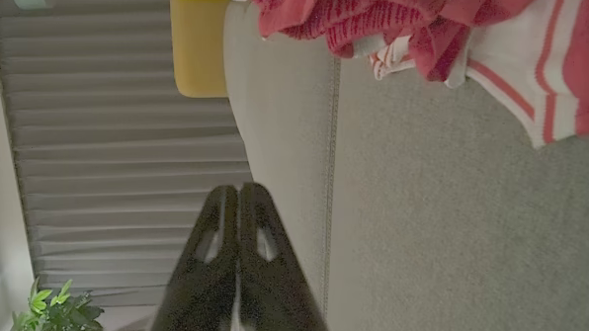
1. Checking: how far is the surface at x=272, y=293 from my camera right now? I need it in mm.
Close to 74 mm.
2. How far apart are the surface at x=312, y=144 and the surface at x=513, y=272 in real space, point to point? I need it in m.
Straight line: 0.496 m.
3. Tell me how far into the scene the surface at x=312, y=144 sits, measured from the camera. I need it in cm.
Depth: 68.1 cm.
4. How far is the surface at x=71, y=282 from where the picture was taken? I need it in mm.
Depth: 4227 mm.
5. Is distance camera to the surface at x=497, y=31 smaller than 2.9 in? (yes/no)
no
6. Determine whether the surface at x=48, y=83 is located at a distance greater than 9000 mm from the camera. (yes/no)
no
